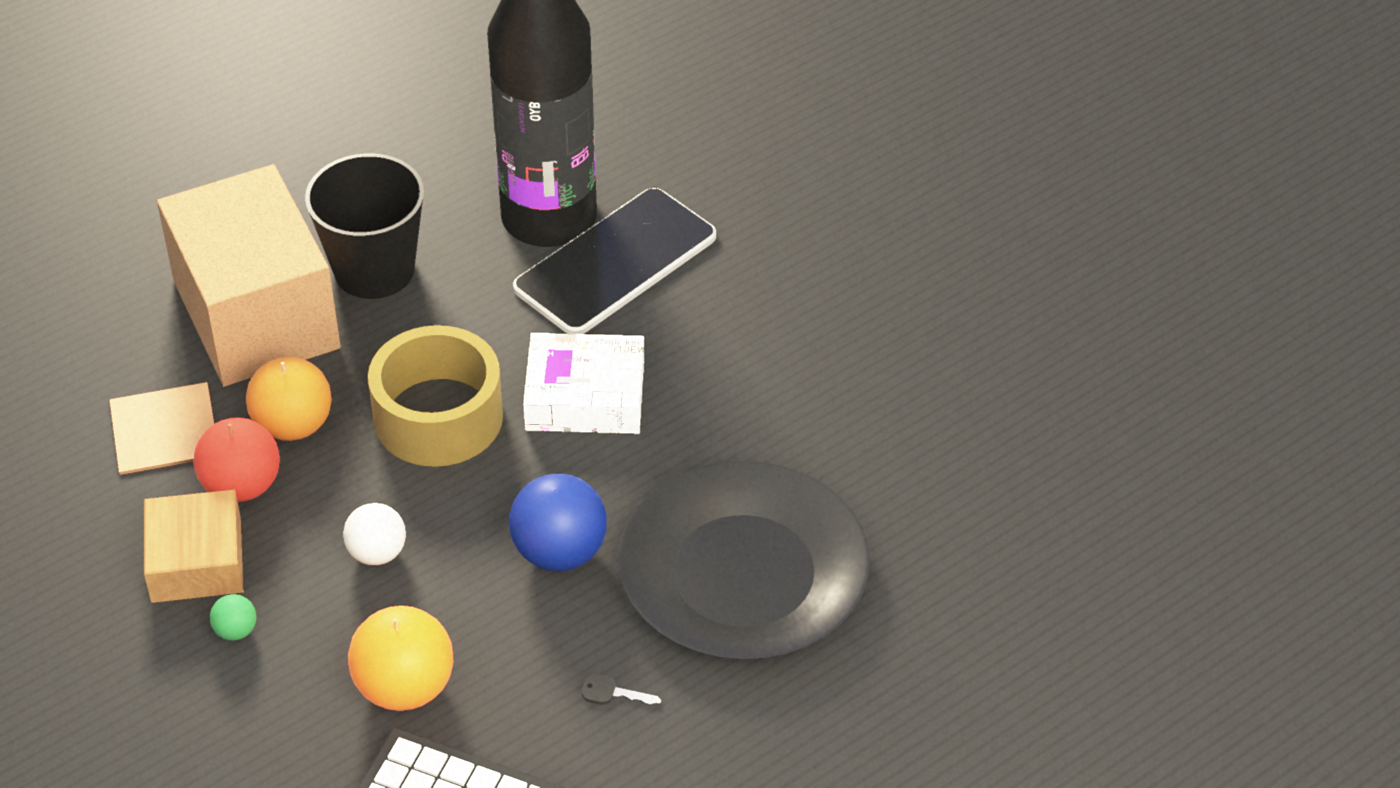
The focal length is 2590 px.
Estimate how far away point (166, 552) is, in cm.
176.9
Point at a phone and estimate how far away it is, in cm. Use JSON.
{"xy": [614, 261], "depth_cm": 199.4}
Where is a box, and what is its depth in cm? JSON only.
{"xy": [584, 383], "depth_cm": 188.0}
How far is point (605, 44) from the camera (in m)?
2.177
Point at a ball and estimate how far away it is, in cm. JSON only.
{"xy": [374, 534], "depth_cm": 177.5}
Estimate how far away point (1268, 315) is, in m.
1.969
